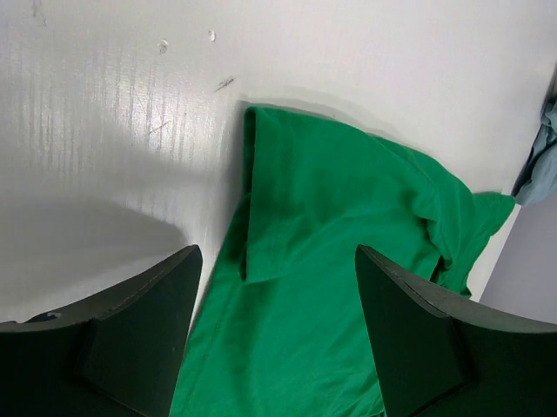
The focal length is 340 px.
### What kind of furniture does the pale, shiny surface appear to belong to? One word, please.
Table

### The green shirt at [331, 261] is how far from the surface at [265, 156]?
11.2 cm

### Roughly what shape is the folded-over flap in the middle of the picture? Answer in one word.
Triangular

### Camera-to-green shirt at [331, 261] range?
23.9 cm

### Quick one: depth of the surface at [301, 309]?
23.4 cm

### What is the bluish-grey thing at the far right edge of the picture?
A piece of fabric

